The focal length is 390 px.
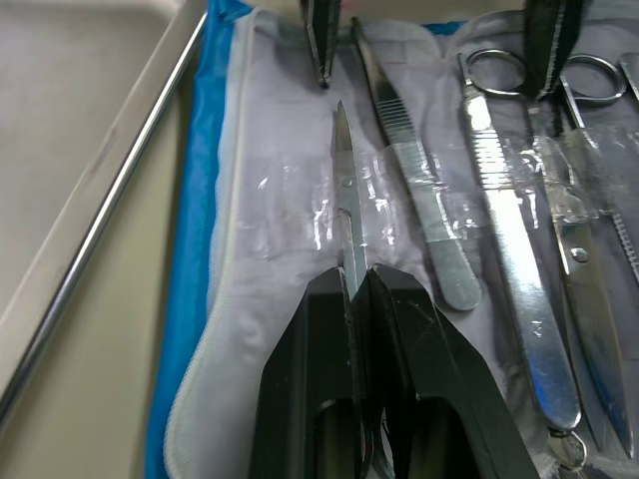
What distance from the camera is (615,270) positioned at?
10.7 cm

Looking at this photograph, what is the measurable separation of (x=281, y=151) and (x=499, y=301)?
8.0 centimetres

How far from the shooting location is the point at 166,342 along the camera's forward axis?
3.93 inches

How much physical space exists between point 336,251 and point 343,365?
52 mm

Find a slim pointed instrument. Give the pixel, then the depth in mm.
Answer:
(346,215), 116 mm

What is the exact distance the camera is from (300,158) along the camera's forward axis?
0.128 metres

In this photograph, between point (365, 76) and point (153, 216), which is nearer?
point (153, 216)

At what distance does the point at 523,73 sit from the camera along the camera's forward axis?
0.475ft

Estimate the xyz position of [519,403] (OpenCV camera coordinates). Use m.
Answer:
(0.047, 0.039, 0.092)

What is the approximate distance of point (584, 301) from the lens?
0.332 ft

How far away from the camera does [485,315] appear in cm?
10.3

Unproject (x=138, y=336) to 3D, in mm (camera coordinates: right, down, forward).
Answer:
(-49, 26, 105)

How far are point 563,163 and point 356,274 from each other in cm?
7.7

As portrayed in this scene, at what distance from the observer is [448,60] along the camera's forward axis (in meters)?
0.152

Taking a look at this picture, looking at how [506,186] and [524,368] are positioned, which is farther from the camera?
[506,186]

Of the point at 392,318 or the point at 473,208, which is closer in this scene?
the point at 392,318

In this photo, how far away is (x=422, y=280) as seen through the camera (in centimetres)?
10.7

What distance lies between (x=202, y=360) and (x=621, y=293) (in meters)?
0.111
